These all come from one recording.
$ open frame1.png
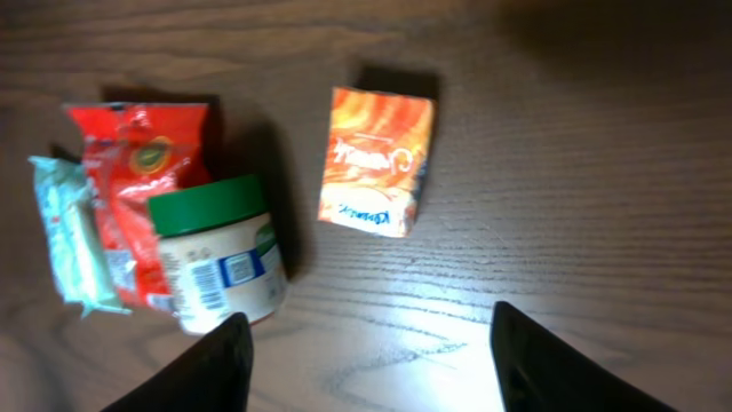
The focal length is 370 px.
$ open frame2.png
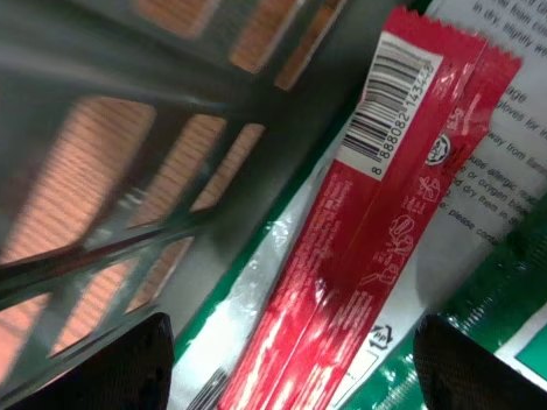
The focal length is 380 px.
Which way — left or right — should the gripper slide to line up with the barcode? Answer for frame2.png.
right

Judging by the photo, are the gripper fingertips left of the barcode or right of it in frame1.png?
right

